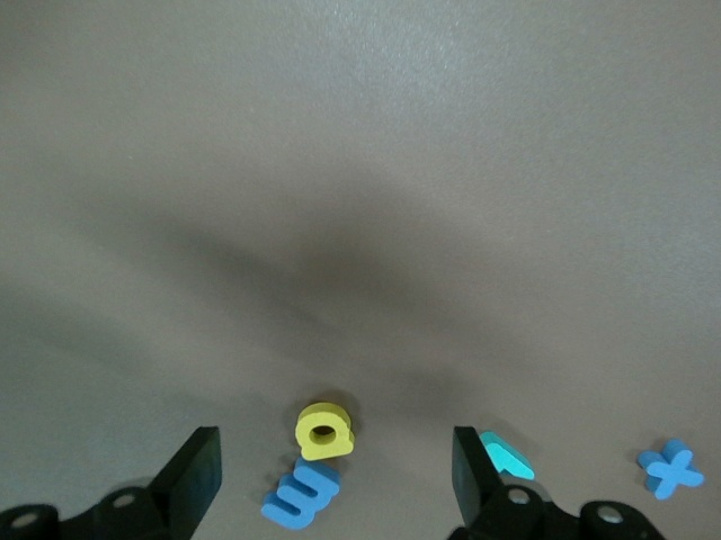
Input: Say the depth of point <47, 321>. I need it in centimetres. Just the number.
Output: 18.1
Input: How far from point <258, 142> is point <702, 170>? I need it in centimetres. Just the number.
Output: 17.1
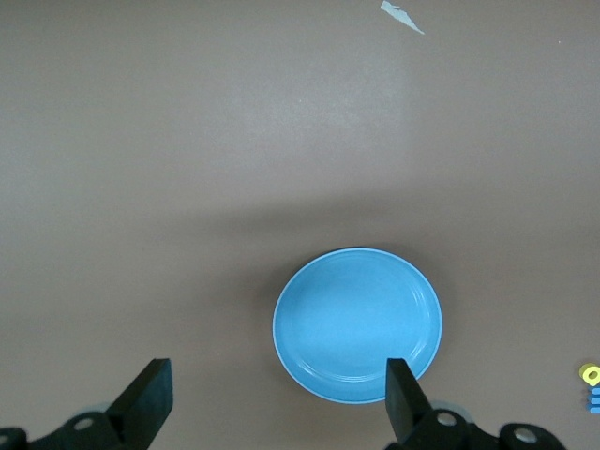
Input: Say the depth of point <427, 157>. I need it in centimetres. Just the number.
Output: 40.8
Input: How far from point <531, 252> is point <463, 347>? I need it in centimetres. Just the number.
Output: 14.1
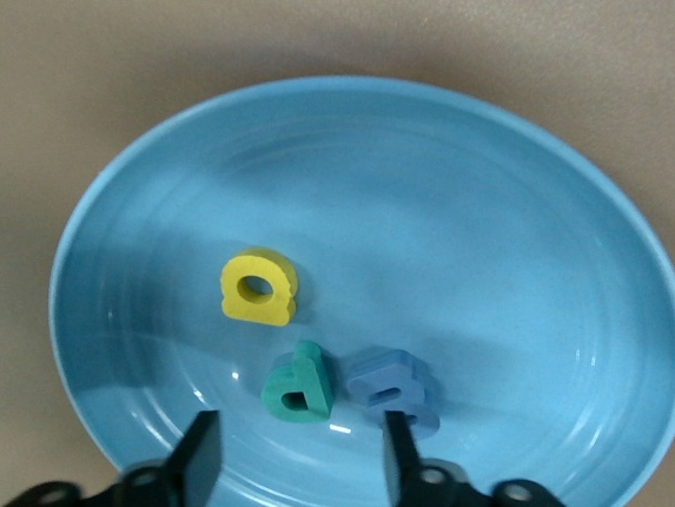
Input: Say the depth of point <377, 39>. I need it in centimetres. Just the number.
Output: 12.0
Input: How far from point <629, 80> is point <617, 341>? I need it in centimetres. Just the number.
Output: 7.4
